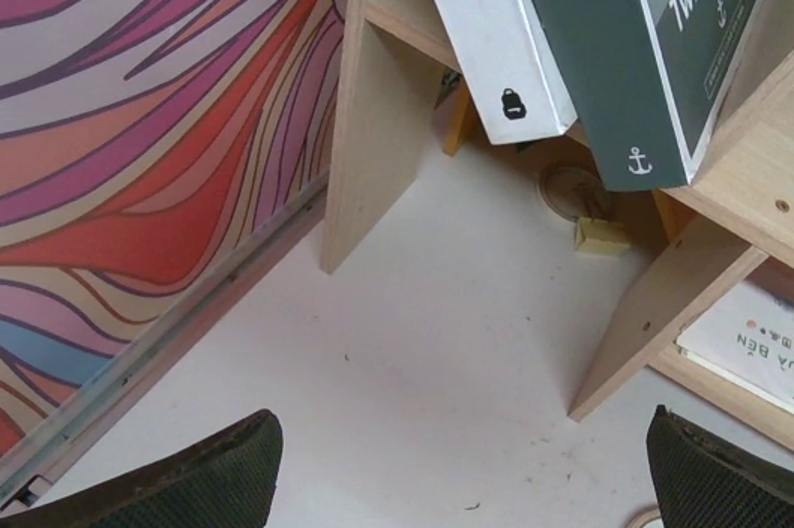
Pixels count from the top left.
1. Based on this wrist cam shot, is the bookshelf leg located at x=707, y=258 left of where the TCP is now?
No.
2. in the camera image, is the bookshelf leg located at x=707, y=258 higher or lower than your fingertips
The bookshelf leg located at x=707, y=258 is higher in the camera image.
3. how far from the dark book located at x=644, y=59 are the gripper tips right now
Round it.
Around 0.16 m, I'd say.
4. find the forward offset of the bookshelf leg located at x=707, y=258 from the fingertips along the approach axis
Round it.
0.20 m along the approach axis.
